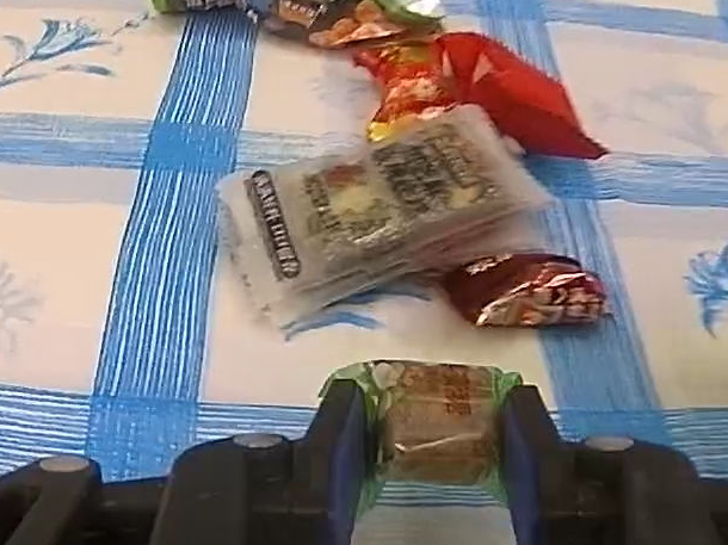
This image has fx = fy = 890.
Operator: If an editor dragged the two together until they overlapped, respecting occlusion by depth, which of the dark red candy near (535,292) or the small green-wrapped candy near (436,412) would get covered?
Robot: the dark red candy
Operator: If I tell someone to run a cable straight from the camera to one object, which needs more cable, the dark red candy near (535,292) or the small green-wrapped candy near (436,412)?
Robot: the dark red candy
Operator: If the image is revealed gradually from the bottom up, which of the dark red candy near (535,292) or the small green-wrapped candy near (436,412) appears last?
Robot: the dark red candy
